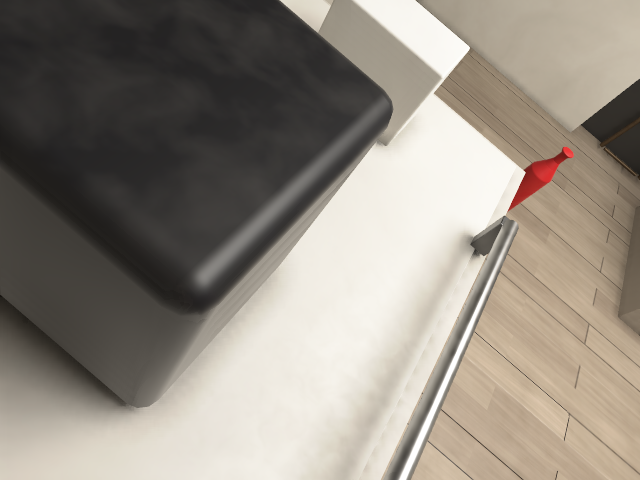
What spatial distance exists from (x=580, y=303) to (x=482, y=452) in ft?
3.410

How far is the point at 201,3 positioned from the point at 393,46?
0.466m

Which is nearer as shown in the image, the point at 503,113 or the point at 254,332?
the point at 254,332

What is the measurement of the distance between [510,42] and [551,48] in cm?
24.7

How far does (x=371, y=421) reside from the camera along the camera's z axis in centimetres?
59.5

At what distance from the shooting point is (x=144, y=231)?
241 millimetres

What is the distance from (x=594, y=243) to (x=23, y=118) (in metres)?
2.866

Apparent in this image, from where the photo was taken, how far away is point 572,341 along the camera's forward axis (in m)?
2.102

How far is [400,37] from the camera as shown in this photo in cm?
72.8

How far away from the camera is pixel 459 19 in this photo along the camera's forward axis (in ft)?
9.816

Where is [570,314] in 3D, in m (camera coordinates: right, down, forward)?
(1.199, 0.357, 2.185)

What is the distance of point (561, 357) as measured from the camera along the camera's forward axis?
6.640 ft

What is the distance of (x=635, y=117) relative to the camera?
297.4 centimetres

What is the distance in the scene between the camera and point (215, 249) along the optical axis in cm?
25.2

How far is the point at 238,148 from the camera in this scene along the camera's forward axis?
0.956ft

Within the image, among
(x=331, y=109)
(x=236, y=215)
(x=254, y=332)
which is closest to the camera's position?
(x=236, y=215)

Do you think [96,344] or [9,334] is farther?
[9,334]

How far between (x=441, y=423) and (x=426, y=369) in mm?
1084

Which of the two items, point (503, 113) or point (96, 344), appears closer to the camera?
point (96, 344)

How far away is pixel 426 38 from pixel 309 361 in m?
0.554

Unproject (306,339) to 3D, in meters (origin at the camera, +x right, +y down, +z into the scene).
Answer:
(-0.018, 0.134, 0.613)

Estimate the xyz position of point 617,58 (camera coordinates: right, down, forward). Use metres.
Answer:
(1.741, -1.062, 2.671)

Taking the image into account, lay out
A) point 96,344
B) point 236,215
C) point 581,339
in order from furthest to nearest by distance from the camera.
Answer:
point 581,339
point 96,344
point 236,215
